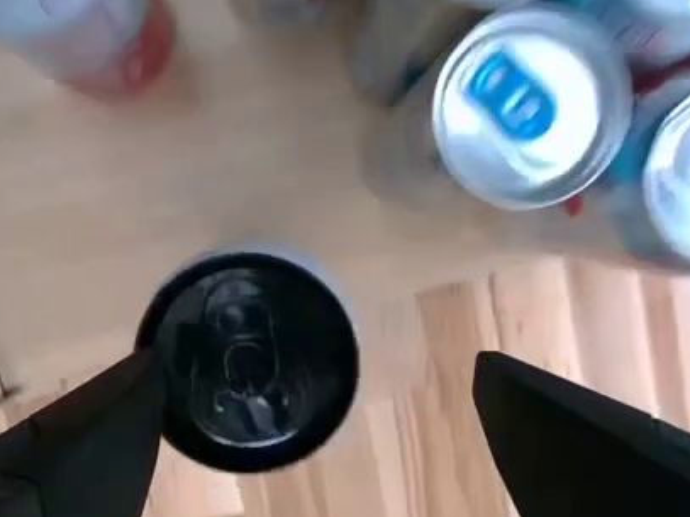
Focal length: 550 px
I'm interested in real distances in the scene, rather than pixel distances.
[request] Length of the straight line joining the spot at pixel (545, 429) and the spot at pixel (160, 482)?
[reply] ~305 millimetres
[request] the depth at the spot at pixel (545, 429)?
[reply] ~86 millimetres
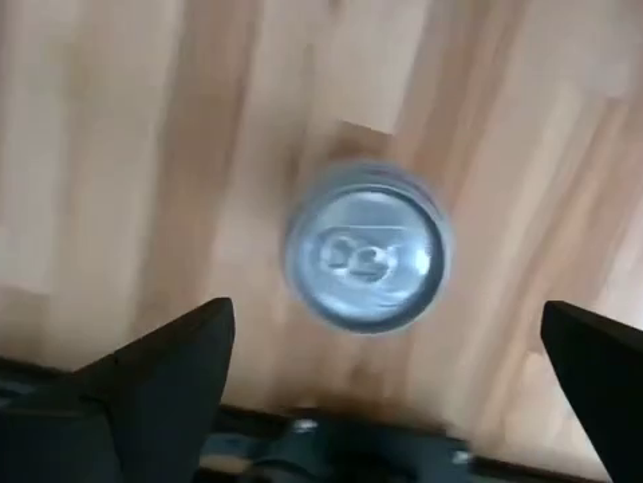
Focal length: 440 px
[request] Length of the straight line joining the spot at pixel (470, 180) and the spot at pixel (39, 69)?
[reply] ~258 millimetres
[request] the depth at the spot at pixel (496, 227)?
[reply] ~267 millimetres
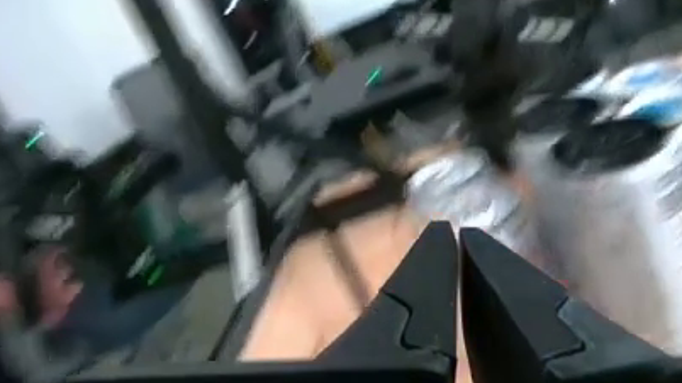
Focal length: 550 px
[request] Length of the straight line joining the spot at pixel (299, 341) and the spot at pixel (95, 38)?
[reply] ~3089 millimetres
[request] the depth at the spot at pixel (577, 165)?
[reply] ~224 millimetres
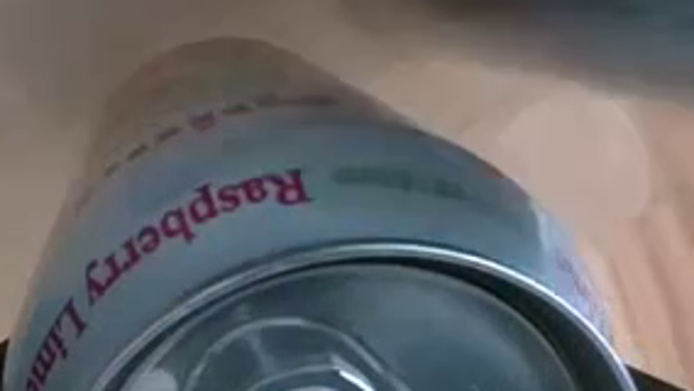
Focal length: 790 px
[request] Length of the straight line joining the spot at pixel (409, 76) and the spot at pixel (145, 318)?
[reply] ~144 millimetres
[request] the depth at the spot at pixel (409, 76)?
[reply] ~206 millimetres
